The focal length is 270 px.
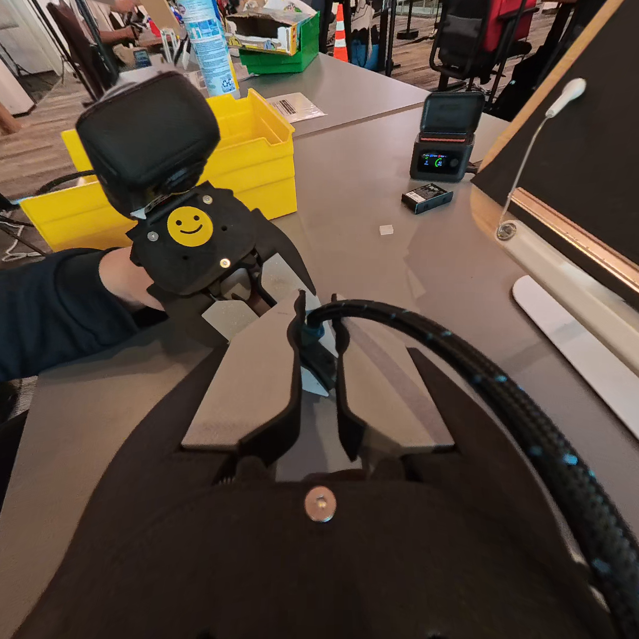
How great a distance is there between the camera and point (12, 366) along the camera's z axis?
0.812 feet

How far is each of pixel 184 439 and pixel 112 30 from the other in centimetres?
452.4

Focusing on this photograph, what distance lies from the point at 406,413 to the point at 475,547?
0.030m

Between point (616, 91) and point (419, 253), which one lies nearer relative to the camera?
point (616, 91)

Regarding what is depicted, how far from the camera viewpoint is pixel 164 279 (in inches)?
6.20

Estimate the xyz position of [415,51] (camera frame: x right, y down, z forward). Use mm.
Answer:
(1403, -3931, 3931)

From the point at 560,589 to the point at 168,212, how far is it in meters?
0.206

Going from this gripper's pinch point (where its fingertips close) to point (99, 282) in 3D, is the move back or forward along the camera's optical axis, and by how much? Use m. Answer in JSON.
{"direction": "forward", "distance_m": 0.082}

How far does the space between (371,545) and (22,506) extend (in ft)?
0.922

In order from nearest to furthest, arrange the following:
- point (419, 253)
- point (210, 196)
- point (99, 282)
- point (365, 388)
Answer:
point (365, 388) → point (210, 196) → point (99, 282) → point (419, 253)

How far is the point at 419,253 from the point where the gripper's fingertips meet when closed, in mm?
203

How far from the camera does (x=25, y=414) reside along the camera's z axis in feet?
1.456

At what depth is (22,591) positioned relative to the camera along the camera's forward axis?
0.163m

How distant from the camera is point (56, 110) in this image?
3939mm

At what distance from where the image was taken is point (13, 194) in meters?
2.352

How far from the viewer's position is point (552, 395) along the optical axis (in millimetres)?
201

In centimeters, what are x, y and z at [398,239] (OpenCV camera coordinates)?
(9.6, -9.8, 32.8)

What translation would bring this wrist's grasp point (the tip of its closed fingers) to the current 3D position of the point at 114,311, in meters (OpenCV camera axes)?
(-0.188, 0.006, 0.093)

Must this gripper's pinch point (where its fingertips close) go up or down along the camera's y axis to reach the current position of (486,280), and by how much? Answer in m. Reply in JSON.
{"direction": "up", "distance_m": 0.026}

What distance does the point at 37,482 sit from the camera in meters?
0.199

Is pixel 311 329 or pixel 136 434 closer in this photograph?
pixel 136 434

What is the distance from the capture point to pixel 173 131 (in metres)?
0.092

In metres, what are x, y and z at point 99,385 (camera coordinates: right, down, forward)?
(-0.200, 0.060, 0.244)

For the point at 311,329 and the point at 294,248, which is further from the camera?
the point at 294,248

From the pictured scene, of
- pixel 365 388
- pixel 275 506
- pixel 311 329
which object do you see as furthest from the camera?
pixel 311 329

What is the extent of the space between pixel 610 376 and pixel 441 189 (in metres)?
0.275

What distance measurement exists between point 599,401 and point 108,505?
286mm
